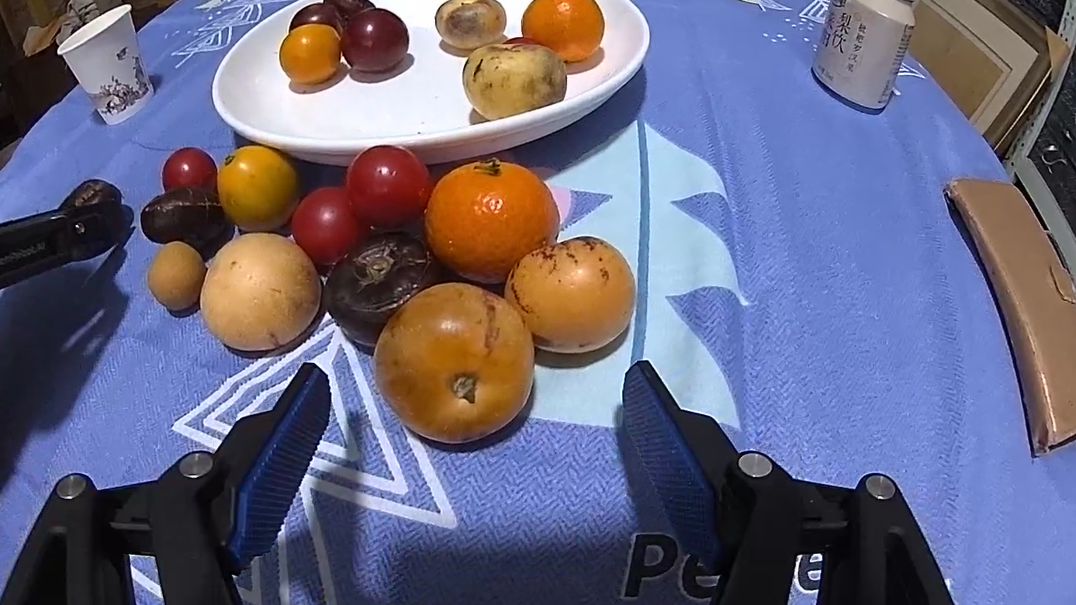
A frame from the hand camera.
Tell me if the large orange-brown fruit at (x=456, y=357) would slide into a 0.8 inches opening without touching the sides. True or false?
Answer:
false
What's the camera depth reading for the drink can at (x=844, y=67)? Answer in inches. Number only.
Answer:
9.1
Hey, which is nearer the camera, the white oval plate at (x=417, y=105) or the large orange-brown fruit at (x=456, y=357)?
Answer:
large orange-brown fruit
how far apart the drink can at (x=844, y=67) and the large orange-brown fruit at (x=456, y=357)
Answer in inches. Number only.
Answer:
12.2
